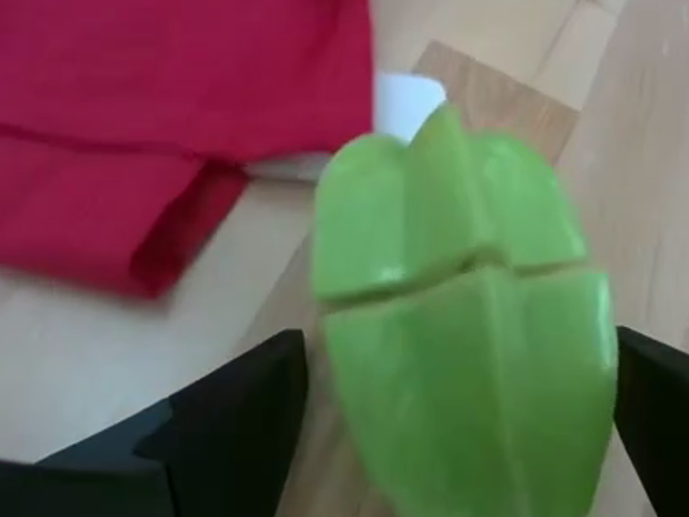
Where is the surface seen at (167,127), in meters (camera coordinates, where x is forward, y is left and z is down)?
(0.118, 0.037, -0.028)

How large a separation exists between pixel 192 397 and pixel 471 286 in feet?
0.139

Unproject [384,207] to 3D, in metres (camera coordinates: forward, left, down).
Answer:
(0.092, -0.007, -0.009)

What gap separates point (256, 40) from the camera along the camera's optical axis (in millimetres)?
130

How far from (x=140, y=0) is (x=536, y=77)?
10.2 centimetres

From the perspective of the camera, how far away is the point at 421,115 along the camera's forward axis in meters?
0.133

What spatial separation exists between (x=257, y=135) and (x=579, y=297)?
0.075m

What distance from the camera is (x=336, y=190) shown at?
0.096 meters

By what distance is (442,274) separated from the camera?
8.2cm

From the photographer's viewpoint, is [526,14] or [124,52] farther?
[526,14]

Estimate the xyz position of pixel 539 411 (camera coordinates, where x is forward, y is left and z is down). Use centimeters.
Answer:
(7.8, -2.9, 2.3)

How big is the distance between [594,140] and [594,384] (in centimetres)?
8.3

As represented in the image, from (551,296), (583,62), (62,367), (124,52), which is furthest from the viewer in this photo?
(583,62)

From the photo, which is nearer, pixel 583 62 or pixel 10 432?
pixel 10 432

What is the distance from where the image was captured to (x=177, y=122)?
11.9 cm

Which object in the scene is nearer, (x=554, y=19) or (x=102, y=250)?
(x=102, y=250)

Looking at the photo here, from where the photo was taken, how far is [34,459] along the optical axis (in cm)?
9.8

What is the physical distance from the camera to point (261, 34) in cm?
13.1

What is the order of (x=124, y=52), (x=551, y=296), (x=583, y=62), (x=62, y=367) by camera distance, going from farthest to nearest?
1. (x=583, y=62)
2. (x=124, y=52)
3. (x=62, y=367)
4. (x=551, y=296)

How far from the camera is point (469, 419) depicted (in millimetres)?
79

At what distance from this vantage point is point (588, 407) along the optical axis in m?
0.080

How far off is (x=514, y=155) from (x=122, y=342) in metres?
0.080
